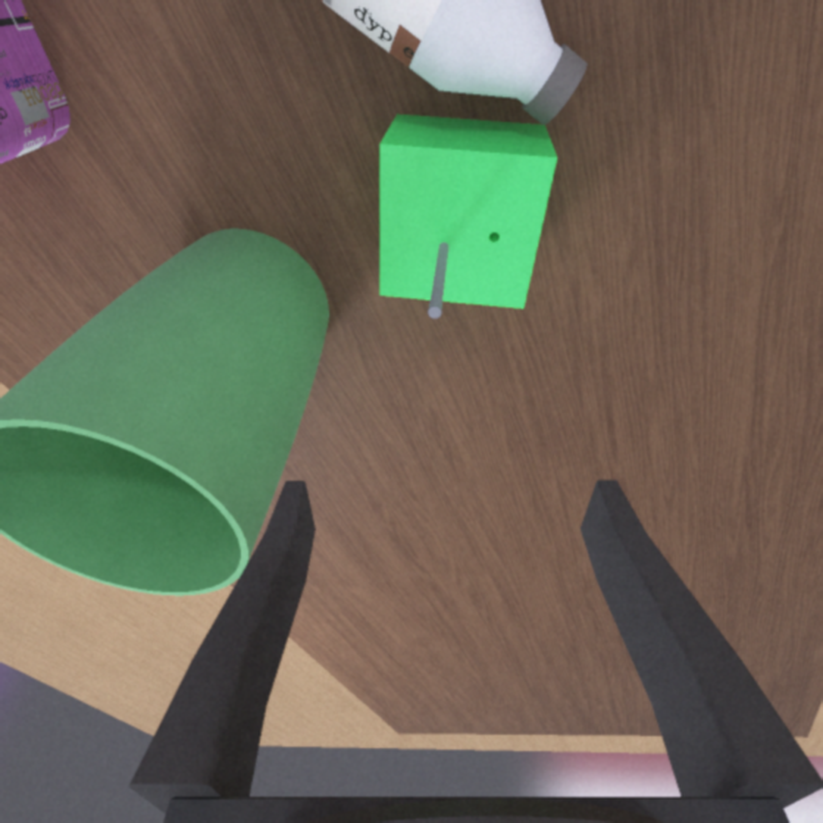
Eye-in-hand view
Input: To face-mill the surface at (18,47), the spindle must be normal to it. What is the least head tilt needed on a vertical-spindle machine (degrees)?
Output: about 90 degrees
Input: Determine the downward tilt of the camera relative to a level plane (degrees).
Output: about 47 degrees
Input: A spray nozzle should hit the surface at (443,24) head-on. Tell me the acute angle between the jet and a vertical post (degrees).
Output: about 11 degrees
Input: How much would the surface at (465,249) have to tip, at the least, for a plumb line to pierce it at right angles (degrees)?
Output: about 0 degrees
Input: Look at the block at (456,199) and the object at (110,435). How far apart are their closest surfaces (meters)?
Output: about 0.055 meters
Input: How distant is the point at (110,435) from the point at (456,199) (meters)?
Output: about 0.187 meters
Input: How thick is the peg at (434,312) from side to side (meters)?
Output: about 0.006 meters
